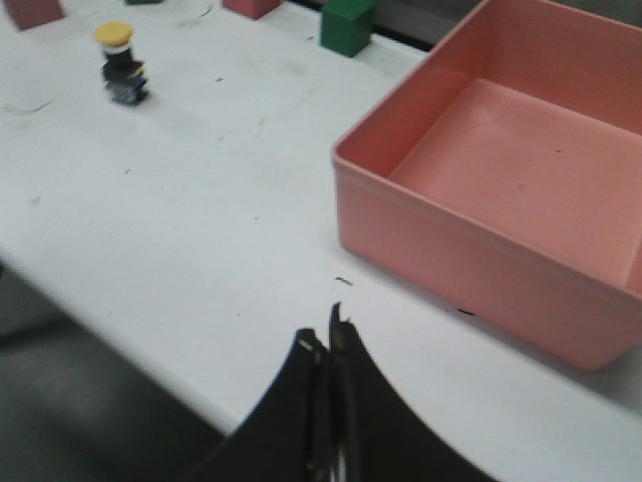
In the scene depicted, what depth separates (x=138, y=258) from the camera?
0.411 meters

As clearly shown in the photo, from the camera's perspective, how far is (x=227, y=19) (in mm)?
662

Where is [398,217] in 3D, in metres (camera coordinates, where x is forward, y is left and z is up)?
(0.345, -0.057, 0.008)

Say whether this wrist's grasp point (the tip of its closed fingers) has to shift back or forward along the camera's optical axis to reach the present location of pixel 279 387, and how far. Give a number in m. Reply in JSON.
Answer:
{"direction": "back", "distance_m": 0.031}

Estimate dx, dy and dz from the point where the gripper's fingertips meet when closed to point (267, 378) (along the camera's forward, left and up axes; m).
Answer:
(0.231, 0.038, -0.072)

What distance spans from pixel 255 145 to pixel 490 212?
0.781ft

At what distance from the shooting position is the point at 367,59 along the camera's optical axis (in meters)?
0.607

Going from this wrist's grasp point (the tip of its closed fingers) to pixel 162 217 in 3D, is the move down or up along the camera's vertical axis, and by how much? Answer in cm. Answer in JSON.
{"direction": "up", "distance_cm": 4.2}

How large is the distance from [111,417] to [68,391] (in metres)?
0.122

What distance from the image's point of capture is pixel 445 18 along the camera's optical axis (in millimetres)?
577

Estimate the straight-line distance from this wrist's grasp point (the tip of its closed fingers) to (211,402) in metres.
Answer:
0.248

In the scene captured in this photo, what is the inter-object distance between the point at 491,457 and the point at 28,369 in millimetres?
1104

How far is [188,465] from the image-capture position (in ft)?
3.203

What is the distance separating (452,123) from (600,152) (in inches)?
5.76

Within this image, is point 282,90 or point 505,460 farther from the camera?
point 282,90

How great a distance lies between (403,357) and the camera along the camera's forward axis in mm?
358

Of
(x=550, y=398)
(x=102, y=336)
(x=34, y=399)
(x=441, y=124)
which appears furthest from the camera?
(x=34, y=399)

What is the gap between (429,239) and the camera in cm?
34.2

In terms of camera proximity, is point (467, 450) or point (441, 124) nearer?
point (467, 450)

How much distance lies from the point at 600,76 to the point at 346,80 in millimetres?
263

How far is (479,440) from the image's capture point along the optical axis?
0.321 metres

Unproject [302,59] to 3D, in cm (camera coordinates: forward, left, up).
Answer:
(60.6, 1.9, 20.7)

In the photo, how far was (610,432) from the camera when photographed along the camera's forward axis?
0.325 meters

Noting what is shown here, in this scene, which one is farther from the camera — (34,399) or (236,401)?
(34,399)

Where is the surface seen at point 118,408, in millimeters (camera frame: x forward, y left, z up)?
(1049, 419, -376)

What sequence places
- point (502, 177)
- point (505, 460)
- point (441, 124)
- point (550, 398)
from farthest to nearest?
1. point (441, 124)
2. point (502, 177)
3. point (550, 398)
4. point (505, 460)

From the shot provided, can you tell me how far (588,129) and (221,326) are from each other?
424 mm
